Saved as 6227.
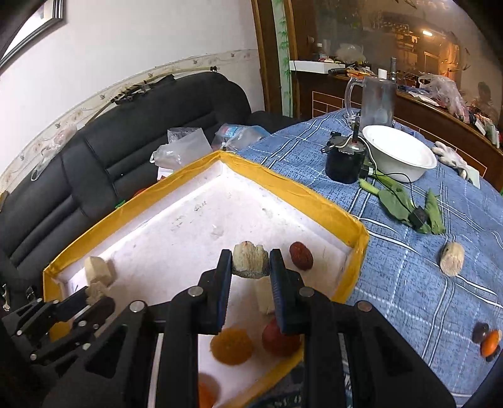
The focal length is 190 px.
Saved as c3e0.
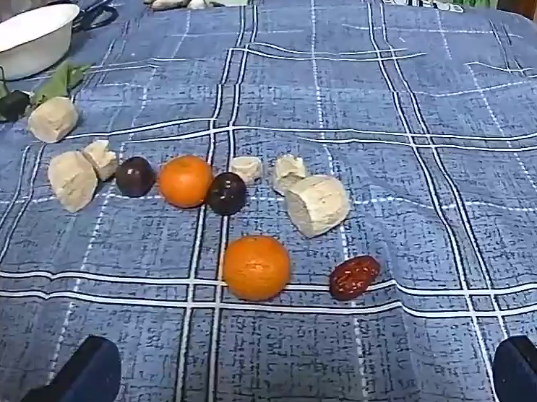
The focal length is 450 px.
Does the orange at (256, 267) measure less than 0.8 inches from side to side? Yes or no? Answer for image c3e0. no
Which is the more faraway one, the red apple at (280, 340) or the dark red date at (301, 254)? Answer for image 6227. the dark red date
